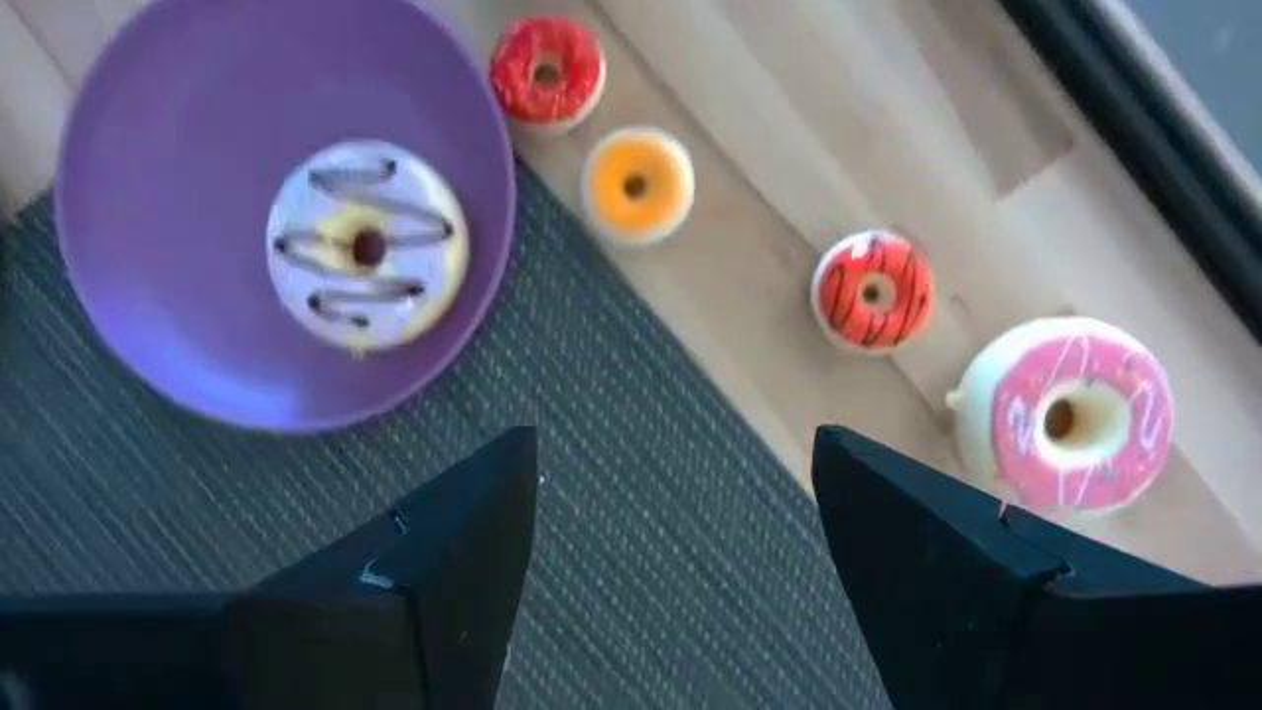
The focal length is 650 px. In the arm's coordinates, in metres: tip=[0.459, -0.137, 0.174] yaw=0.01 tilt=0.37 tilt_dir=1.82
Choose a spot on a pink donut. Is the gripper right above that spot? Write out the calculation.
Pink donut: pixel (1067, 413)
Where the gripper would land: (689, 398)
Error right in the image ≈ 0.159 m
Error up in the image ≈ -0.005 m
Image right, in the arm's axes = (cos(yaw), sin(yaw)) = (cos(0.01), sin(0.01)) = (1.000, 0.010)
Image up, in the arm's axes = (-sin(yaw), cos(yaw)) = (-0.010, 1.000)
Move = error right · image right + error up · image up = 0.159 · (1.000, 0.010) + (-0.005) · (-0.010, 1.000) = (0.159, -0.003) m
Target = tip + move = (0.459, -0.137) + (0.159, -0.003) = (0.618, -0.140) m
Length of the move = √(0.159² + (-0.003)²) = 0.159 m
Lined up (within 0.02 m)? 0.159 ≥ 0.02, so no
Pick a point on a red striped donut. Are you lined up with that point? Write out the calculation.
Red striped donut: pixel (874, 290)
Where the gripper would land: (689, 398)
Error right in the image ≈ 0.077 m
Error up in the image ≈ 0.047 m
Image right, in the arm's axes = (cos(yaw), sin(yaw)) = (cos(0.01), sin(0.01)) = (1.000, 0.010)
Image up, in the arm's axes = (-sin(yaw), cos(yaw)) = (-0.010, 1.000)
Move = error right · image right + error up · image up = 0.077 · (1.000, 0.010) + 0.047 · (-0.010, 1.000) = (0.077, 0.048) m
Target = tip + move = (0.459, -0.137) + (0.077, 0.048) = (0.536, -0.089) m
Length of the move = √(0.077² + 0.048²) = 0.091 m
Lined up (within 0.02 m)? 0.091 ≥ 0.02, so no
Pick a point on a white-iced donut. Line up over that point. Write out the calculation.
White-iced donut: pixel (365, 241)
Where the gripper would land: (689, 398)
Error right in the image ≈ -0.133 m
Error up in the image ≈ 0.065 m
Image right, in the arm's axes = (cos(yaw), sin(yaw)) = (cos(0.01), sin(0.01)) = (1.000, 0.010)
Image up, in the arm's axes = (-sin(yaw), cos(yaw)) = (-0.010, 1.000)
Move = error right · image right + error up · image up = -0.133 · (1.000, 0.010) + 0.065 · (-0.010, 1.000) = (-0.134, 0.064) m
Target = tip + move = (0.459, -0.137) + (-0.134, 0.064) = (0.325, -0.073) m
Length of the move = √((-0.134)² + 0.064²) = 0.148 m
Already lined up (within 0.02 m)? 0.148 ≥ 0.02, so no
